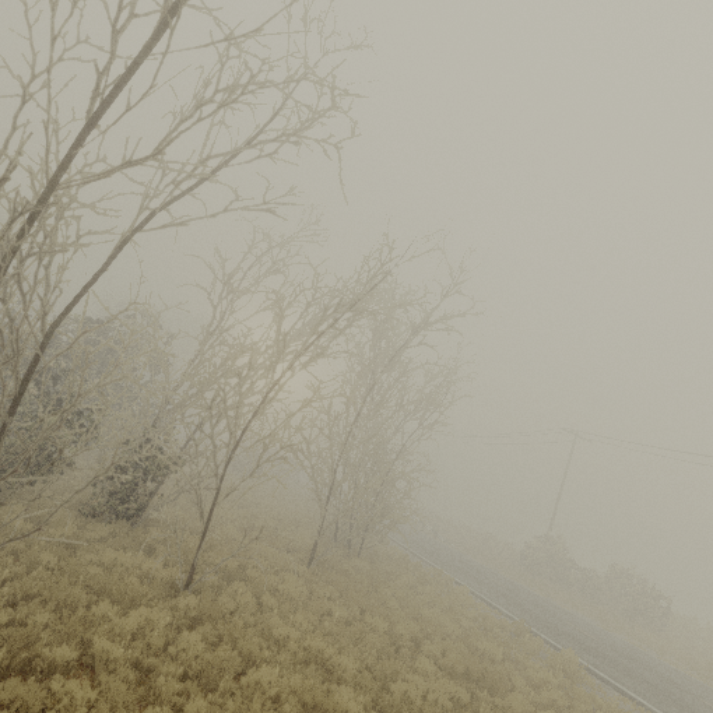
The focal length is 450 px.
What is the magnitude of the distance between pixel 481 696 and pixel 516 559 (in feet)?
102

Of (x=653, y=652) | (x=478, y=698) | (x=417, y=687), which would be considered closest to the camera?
(x=417, y=687)

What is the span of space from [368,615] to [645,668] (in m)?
11.7

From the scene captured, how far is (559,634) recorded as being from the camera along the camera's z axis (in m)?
17.1

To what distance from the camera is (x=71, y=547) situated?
10346 mm

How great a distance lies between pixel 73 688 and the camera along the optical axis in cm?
517

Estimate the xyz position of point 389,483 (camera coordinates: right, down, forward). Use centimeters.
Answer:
(147, 578, 1971)

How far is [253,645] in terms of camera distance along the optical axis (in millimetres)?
7786

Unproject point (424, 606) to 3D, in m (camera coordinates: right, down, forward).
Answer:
(2.38, 8.83, 15.14)

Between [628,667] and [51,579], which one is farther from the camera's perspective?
[628,667]

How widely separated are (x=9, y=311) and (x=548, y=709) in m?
13.7

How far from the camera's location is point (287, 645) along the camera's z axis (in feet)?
27.5

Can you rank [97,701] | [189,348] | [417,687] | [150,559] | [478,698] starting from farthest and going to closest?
[189,348]
[150,559]
[478,698]
[417,687]
[97,701]

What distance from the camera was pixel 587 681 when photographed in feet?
42.2

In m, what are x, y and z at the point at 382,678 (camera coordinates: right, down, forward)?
(0.53, 6.67, 8.77)

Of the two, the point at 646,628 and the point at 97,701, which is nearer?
the point at 97,701

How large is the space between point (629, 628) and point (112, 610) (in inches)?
1079

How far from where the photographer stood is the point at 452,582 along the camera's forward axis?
20.6 metres

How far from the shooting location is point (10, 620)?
696 cm

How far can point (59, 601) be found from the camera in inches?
299

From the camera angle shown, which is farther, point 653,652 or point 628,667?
point 653,652

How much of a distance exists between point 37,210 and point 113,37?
225 cm
